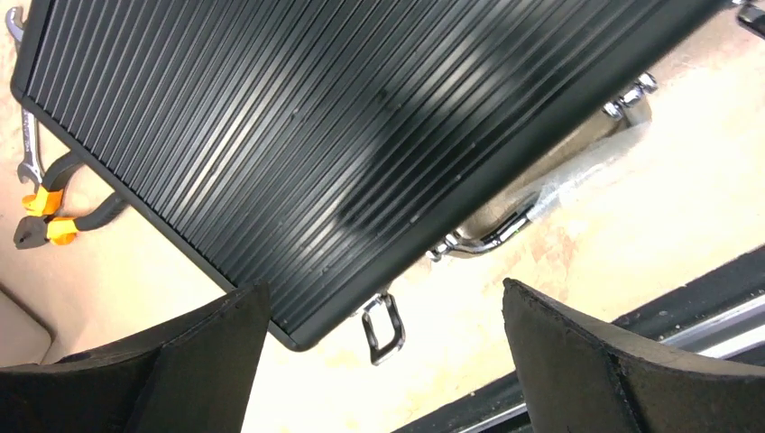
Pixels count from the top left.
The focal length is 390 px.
**Question:** How far ahead along the tool axis is the pliers from the TCP? Answer in a sentence.
**Answer:** Projected onto the approach axis, the distance from the fingertips to the pliers comes to 12.8 cm.

**Question:** Is the pliers further left than the gripper is? Answer yes or no.
**Answer:** yes

